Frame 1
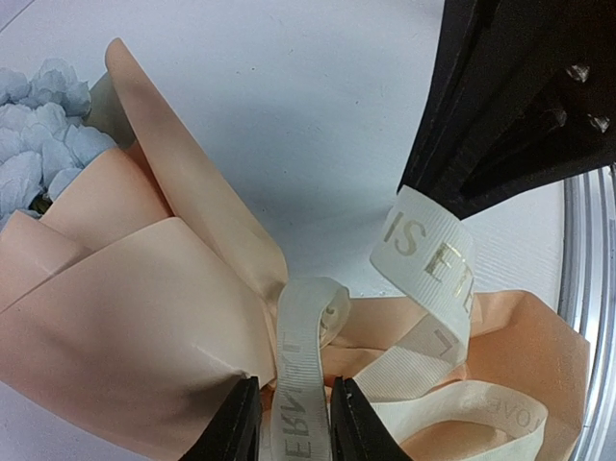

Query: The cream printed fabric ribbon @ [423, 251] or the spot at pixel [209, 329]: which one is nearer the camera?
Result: The cream printed fabric ribbon @ [423, 251]
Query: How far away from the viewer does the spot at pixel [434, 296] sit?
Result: ~0.075 m
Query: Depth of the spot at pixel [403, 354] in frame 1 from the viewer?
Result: ~0.105 m
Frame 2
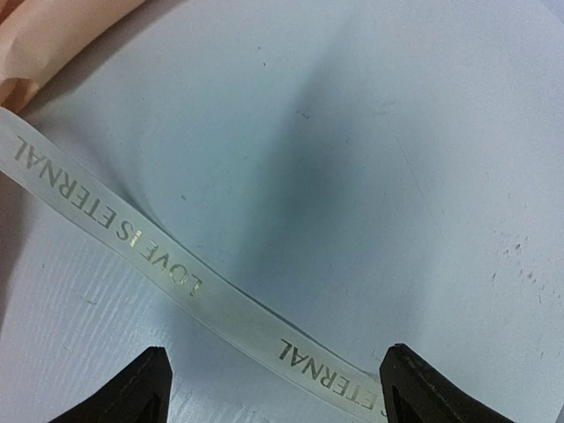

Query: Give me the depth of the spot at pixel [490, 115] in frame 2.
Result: ~0.181 m
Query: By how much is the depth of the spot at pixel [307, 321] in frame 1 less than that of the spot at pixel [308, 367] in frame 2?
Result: 0.030 m
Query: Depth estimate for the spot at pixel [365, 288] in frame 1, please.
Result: ~0.198 m
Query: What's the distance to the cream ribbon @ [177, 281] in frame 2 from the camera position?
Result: ~0.140 m
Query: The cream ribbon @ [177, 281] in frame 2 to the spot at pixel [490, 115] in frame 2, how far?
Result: ~0.238 m
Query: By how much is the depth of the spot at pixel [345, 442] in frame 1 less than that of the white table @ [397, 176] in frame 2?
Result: 0.102 m
